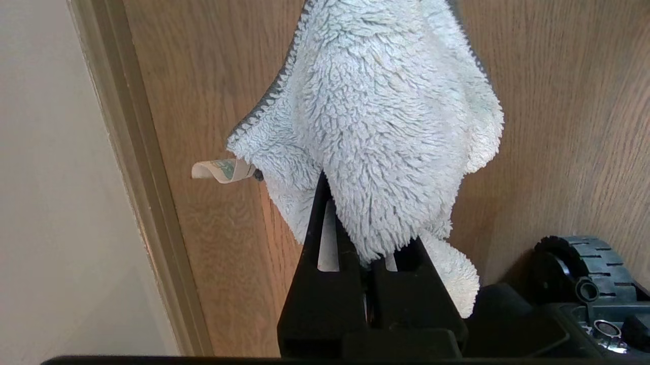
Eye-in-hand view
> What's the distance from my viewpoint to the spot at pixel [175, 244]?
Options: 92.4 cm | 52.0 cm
52.0 cm
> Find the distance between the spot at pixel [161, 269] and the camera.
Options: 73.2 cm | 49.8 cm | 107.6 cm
49.8 cm
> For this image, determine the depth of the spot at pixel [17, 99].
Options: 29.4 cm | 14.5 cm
29.4 cm
